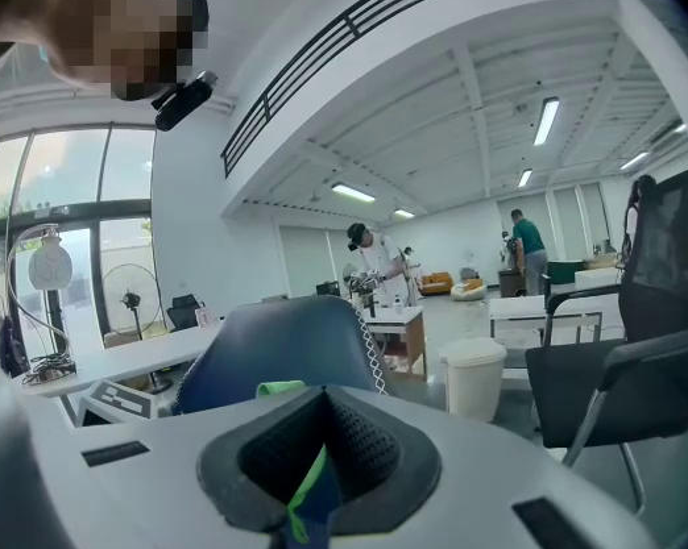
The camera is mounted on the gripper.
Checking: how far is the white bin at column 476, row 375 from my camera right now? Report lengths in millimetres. About 782 millimetres from the camera.
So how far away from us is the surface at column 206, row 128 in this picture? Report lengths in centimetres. Roughly 305.8 centimetres.
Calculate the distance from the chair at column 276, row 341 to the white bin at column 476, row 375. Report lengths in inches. Best guess: 37.7 inches.
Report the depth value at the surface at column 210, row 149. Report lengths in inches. Around 123.0 inches.
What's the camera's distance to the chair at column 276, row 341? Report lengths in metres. That's 0.270 metres.
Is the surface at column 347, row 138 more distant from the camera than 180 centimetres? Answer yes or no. yes
